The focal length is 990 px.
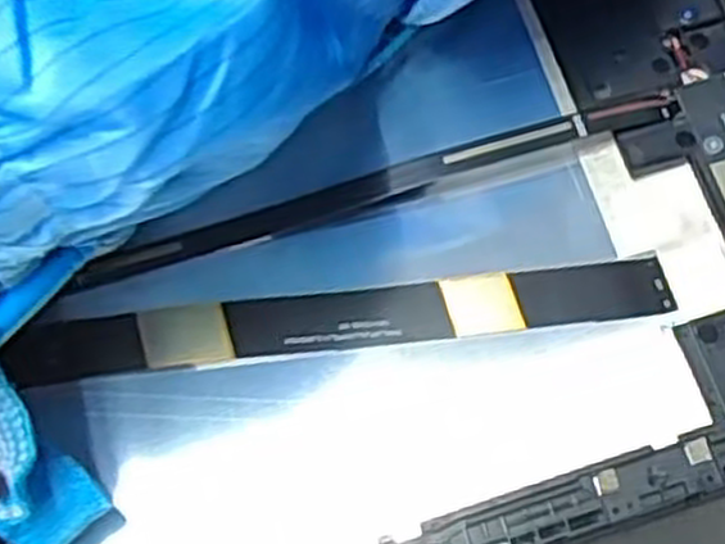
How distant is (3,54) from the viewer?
15.4cm

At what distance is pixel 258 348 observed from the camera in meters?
0.219

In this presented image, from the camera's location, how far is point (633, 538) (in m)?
0.192

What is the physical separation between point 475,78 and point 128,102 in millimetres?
109

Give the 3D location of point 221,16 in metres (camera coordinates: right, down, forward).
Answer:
(-0.021, -0.039, 0.170)

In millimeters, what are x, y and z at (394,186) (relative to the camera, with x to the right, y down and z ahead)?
(8, -18, 229)

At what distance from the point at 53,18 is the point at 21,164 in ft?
0.070

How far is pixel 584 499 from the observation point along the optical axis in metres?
0.193

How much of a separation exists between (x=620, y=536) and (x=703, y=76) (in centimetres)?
11.4

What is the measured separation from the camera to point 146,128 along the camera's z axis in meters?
0.163

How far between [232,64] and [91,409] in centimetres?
8.7

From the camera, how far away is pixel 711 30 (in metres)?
0.241

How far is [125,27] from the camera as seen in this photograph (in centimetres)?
16.4

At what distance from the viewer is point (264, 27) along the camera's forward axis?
17.3 cm

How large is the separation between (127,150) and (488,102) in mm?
105

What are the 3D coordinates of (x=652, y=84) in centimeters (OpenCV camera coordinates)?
(6.9, -4.5, 23.6)

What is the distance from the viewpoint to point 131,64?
160mm
